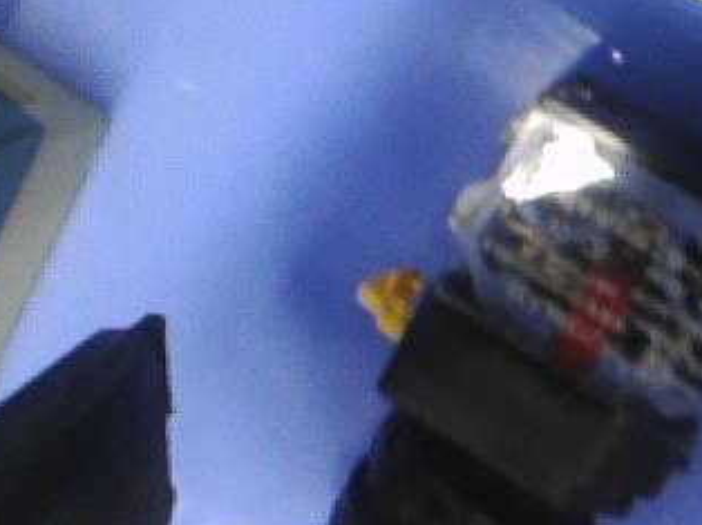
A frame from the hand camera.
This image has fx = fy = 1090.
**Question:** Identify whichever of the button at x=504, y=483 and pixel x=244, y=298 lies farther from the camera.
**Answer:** pixel x=244, y=298

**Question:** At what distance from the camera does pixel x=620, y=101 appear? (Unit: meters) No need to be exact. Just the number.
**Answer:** 0.13

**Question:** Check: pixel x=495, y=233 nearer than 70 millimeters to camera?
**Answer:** Nope.

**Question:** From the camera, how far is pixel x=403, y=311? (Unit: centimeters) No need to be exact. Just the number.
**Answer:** 14

